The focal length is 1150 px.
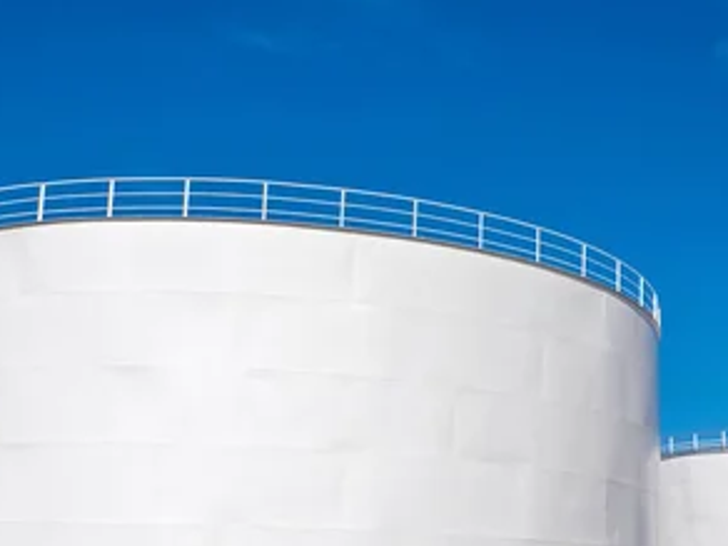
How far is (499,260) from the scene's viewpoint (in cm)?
1680

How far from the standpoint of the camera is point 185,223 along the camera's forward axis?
15976mm

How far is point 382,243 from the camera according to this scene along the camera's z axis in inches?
635

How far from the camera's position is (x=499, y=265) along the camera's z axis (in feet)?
55.0

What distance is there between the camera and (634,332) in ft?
61.4

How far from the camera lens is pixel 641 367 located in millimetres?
18926

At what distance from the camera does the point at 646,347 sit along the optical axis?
758 inches

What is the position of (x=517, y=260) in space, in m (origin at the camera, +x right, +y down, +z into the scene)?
(2.30, -0.19, 16.96)

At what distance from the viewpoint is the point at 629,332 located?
60.8 feet

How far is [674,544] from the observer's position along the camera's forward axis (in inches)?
1236
